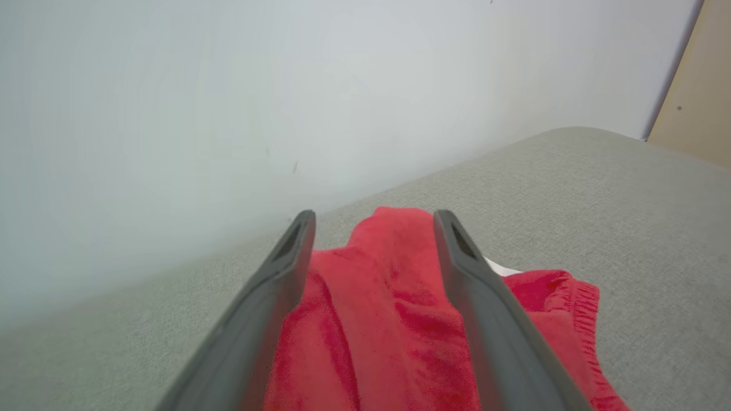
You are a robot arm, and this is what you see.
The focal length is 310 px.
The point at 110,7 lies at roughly 28.7 centimetres from the camera.
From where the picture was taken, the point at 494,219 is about 30.4 centimetres away.
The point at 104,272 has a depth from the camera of 40.5 centimetres.
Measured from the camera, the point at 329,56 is 41.2 centimetres away.
